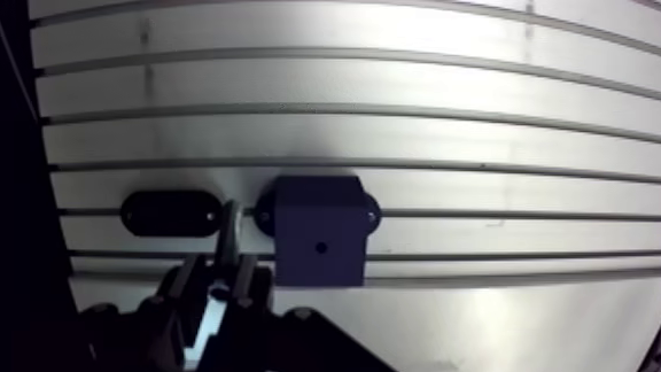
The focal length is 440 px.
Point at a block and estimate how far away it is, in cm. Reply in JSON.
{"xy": [319, 230], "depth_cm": 34.8}
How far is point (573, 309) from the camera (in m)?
0.46
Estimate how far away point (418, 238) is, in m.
0.43
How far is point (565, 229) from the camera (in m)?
0.42
